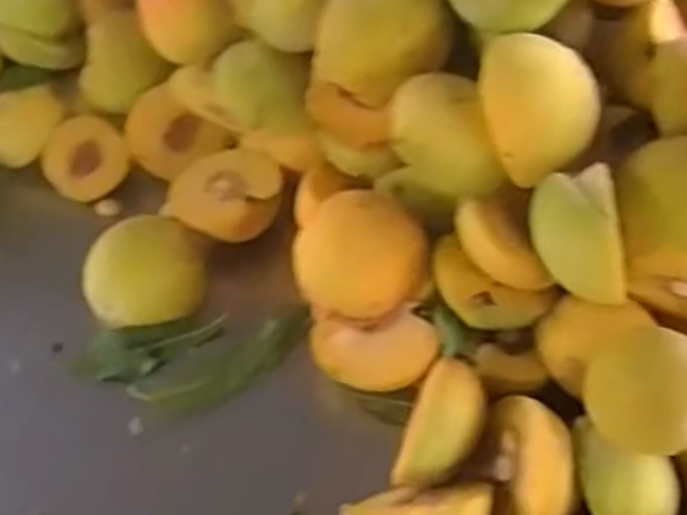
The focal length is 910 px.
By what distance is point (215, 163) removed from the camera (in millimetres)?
528

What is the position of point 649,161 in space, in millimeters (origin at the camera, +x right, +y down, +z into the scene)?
(131, -41, 392)

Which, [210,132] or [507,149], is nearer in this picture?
[507,149]

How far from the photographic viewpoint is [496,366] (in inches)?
16.98

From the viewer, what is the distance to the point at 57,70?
22.19 inches

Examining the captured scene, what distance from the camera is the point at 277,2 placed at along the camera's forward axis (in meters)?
0.447

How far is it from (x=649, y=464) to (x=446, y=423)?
0.275 ft

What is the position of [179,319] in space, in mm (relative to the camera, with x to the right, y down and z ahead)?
(-90, 34, 497)

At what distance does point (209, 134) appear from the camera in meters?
0.553

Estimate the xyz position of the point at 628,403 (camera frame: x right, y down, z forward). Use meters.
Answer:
(0.115, 0.059, 0.372)

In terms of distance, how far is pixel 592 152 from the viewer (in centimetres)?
43.4

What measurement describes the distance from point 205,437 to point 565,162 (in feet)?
0.732

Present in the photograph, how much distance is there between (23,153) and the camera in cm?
56.4

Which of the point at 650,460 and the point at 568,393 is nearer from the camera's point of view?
the point at 650,460

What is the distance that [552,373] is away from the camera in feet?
1.390

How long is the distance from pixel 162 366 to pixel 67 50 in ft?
0.701

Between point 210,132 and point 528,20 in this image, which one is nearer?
point 528,20

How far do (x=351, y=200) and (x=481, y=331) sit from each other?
0.294 ft

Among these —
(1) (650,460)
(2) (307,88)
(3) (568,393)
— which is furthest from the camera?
(2) (307,88)

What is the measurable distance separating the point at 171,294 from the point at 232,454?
0.315 feet

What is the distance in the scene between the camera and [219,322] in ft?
1.645

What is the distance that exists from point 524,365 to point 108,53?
1.010 feet

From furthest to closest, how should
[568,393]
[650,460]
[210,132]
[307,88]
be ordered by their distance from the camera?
[210,132], [307,88], [568,393], [650,460]
